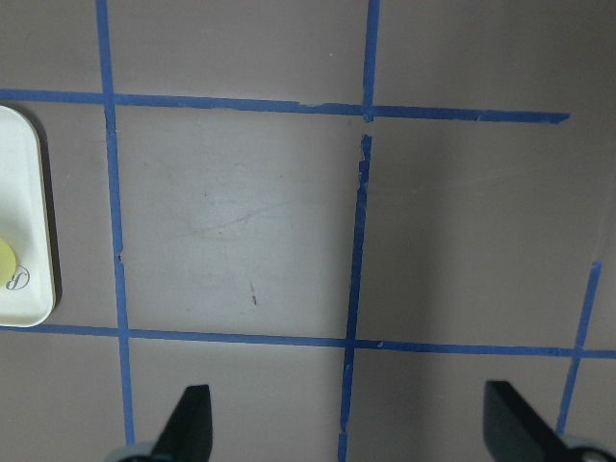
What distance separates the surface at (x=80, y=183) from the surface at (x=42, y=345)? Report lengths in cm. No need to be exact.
19 centimeters.

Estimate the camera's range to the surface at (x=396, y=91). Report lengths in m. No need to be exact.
0.41 meters.

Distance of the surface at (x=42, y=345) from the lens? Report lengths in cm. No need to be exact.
48 centimeters.

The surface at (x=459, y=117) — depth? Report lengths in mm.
412 millimeters.

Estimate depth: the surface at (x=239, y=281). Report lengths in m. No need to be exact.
0.46 meters.

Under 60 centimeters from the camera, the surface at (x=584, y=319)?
Yes.

